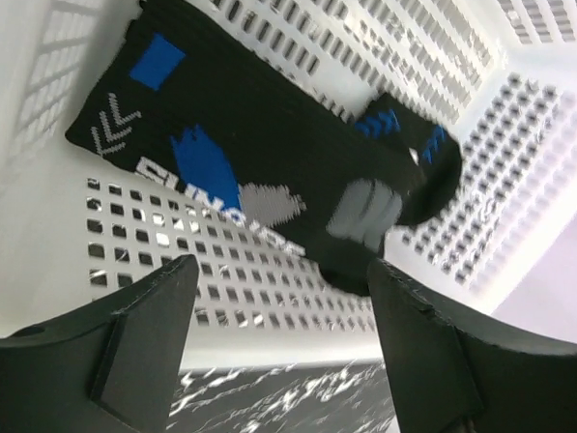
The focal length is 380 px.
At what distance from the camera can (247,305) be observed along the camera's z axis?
186 mm

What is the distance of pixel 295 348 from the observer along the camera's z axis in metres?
0.188

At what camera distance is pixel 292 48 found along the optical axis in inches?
8.27

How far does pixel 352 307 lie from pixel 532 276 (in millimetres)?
328

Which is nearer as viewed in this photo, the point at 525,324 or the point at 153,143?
the point at 153,143

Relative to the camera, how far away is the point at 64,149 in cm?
16.5

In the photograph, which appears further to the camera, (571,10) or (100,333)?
(571,10)

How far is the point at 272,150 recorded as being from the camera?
0.632ft

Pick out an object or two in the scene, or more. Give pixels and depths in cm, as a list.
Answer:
- basket (440, 43): 26.9 cm
- black sock (267, 150): 19.2 cm

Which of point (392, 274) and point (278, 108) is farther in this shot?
point (278, 108)

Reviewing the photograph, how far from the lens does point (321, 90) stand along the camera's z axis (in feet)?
0.764

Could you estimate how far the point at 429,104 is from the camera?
11.53 inches

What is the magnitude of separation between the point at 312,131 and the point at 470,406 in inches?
5.96

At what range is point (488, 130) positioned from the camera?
0.322 metres

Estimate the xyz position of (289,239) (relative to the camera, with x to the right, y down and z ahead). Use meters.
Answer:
(0.001, 0.013, 0.210)

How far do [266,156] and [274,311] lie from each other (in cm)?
8.0

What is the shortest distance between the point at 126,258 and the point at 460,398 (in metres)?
0.137

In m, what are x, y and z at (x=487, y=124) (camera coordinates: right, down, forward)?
(0.171, -0.079, 0.323)
